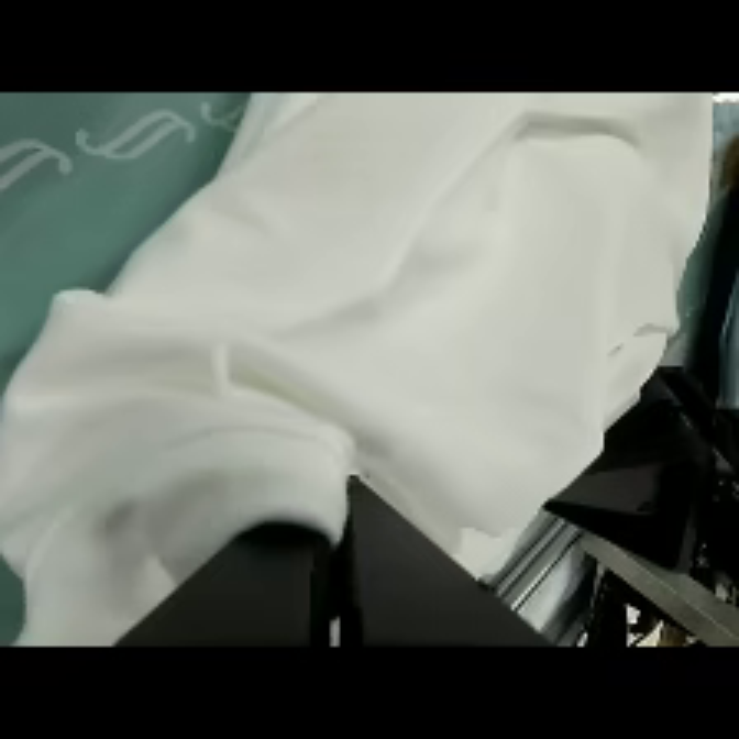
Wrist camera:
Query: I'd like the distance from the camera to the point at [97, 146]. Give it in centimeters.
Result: Approx. 17.9 centimeters
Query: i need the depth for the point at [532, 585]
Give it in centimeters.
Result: Approx. 48.5 centimeters
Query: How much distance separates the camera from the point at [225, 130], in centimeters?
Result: Approx. 20.6 centimeters
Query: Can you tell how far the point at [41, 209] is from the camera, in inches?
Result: Approx. 6.8 inches
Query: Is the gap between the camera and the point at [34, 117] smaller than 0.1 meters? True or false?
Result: False
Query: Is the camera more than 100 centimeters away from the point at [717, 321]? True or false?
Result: False
